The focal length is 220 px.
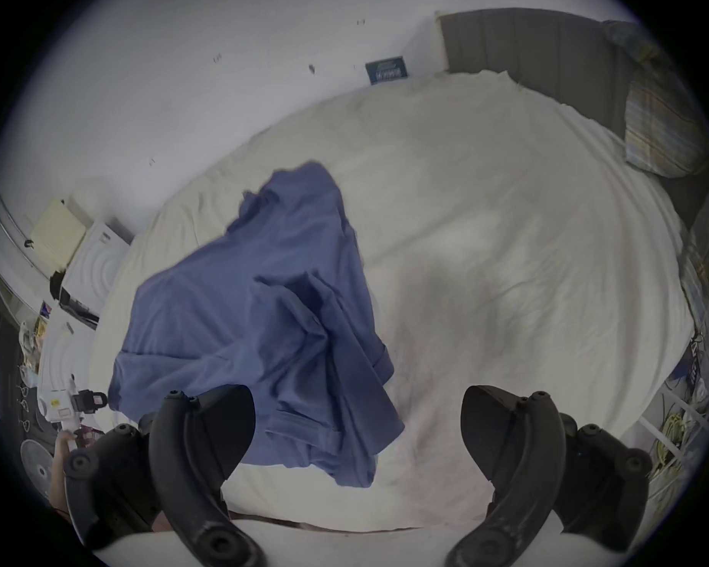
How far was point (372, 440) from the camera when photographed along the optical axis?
0.134 metres

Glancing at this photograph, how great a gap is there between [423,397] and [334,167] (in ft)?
1.112

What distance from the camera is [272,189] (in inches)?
12.67

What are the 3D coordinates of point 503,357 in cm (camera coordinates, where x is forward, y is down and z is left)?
(13.6, 5.7, -11.5)

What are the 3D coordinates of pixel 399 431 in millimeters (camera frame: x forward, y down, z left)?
(136, 110, -33)

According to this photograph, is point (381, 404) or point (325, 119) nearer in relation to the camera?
point (381, 404)

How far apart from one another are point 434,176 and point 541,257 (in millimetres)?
160

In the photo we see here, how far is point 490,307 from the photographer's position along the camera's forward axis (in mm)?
158

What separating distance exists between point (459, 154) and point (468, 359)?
267mm

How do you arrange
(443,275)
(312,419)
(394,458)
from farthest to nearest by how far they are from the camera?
(443,275), (312,419), (394,458)

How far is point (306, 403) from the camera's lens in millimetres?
152

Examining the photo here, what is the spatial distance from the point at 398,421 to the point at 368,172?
0.988 feet

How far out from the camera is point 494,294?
0.161m

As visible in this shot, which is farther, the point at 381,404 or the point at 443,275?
the point at 443,275

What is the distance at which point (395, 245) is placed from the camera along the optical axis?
0.702ft

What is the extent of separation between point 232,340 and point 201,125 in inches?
44.24

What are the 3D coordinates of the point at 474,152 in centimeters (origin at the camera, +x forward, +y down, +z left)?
(24.0, -18.5, -16.9)

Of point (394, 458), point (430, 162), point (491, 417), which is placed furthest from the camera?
point (430, 162)

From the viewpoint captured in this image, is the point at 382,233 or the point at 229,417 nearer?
the point at 229,417

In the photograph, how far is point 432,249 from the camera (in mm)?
199

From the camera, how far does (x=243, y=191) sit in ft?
1.314

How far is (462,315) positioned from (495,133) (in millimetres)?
312

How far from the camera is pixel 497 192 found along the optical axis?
202mm
